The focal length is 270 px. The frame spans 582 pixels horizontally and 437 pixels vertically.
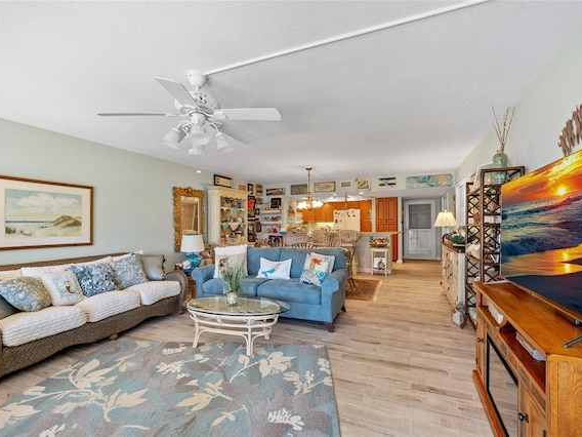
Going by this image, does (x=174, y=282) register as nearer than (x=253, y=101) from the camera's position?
No

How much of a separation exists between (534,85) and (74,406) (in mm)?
4280

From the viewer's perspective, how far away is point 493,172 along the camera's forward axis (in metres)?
2.68

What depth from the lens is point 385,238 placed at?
6657 mm

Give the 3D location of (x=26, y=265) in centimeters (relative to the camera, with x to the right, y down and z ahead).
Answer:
(-299, 53, 308)

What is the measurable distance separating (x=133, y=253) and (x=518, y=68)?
4.69 m

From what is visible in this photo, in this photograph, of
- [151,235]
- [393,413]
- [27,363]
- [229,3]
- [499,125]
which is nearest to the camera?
[229,3]

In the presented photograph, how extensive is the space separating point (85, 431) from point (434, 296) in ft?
15.6

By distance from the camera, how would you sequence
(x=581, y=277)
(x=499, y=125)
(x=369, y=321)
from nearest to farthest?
(x=581, y=277) → (x=499, y=125) → (x=369, y=321)

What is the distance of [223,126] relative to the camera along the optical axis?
2856 millimetres

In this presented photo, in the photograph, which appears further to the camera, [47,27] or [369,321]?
[369,321]

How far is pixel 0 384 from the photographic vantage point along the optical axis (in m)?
2.24

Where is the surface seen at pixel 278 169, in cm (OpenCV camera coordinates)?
(-29, -107, 605)

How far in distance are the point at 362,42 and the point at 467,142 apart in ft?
9.89

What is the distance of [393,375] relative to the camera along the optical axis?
7.60 feet

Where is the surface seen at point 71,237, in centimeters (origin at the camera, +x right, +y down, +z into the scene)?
(-291, 25, 362)

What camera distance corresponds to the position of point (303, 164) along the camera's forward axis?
5.49 metres

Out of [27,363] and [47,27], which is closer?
[47,27]

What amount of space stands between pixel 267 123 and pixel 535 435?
313 centimetres

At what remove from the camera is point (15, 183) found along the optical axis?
3090 mm

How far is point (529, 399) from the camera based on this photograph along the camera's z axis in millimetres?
1217

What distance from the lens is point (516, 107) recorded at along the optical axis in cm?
259

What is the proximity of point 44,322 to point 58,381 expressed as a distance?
0.54m
